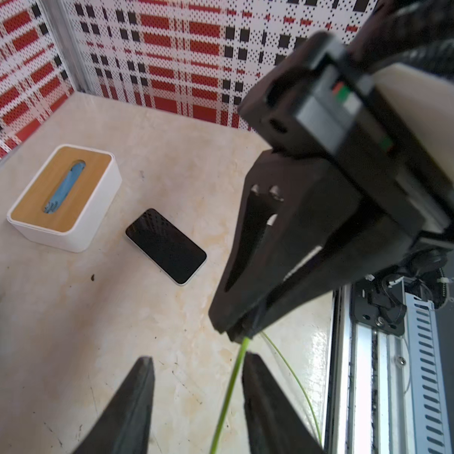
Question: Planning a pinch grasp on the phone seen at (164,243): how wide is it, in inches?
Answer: Close to 2.7 in.

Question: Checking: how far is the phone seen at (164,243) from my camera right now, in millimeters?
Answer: It's roughly 448 mm from the lens.

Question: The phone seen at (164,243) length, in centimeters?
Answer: My estimate is 14.3 cm.

